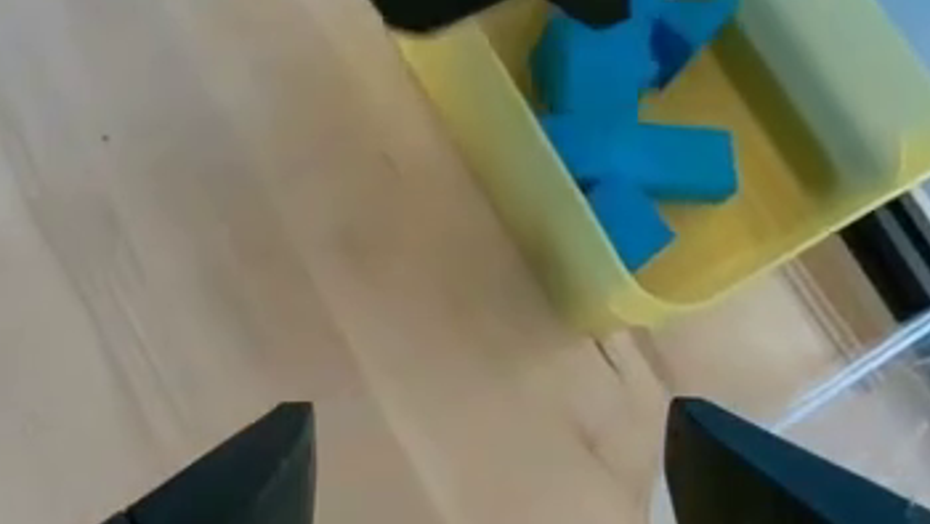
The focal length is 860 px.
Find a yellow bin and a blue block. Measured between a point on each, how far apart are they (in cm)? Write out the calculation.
Yellow bin: pixel (809, 81), depth ≈ 31.3 cm
Blue block: pixel (636, 230), depth ≈ 29.1 cm
Difference across the image ≈ 8.9 cm
Depth difference = 31.3 - 29.1 = 2.2 cm
Total distance = √(difference across the image² + depth difference²) = √(8.9² + 2.2²) = 9.2 cm
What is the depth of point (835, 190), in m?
0.316
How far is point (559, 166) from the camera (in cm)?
24.5
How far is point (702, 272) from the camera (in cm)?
31.4
